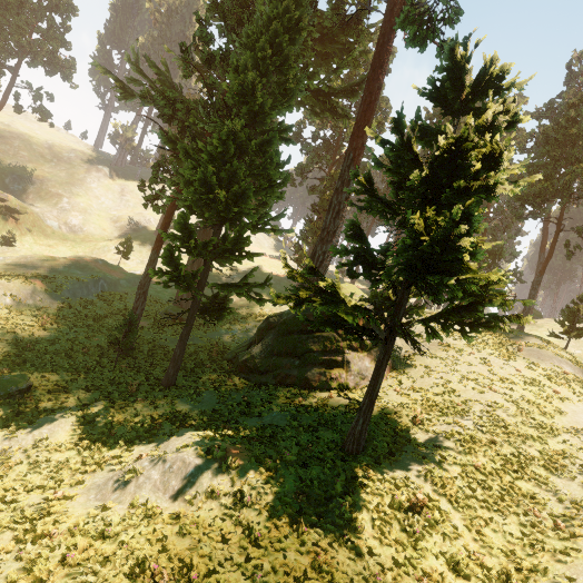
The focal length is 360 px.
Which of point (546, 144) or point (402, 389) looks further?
point (546, 144)

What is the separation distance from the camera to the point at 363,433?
1385cm

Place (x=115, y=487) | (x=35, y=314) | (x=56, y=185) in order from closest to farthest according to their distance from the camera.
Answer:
(x=115, y=487)
(x=35, y=314)
(x=56, y=185)

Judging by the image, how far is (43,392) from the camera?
19362 millimetres

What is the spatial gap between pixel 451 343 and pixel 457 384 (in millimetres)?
6669

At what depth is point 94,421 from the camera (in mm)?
17131

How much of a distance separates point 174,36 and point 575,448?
10095cm

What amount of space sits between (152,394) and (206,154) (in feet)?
43.8

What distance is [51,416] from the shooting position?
1728 centimetres

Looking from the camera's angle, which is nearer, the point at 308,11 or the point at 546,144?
the point at 308,11

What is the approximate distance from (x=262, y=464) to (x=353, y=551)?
4.05 metres

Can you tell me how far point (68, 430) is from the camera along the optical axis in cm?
1647

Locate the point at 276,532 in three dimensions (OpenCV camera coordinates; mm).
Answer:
(-397, 6940, 10165)

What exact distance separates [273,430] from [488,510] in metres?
8.69

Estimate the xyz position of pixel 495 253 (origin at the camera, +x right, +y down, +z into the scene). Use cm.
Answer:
(2658, -491, 4459)

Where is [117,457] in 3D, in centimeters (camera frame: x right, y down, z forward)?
(-692, 670, 1466)

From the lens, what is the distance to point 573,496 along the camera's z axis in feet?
40.4

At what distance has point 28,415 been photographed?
1766 cm

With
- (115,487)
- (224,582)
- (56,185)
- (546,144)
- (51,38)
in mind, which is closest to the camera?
(224,582)

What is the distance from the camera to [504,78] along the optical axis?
13263mm

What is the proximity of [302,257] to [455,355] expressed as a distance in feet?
73.6

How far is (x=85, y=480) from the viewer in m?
13.7

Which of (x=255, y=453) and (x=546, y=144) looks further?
(x=546, y=144)
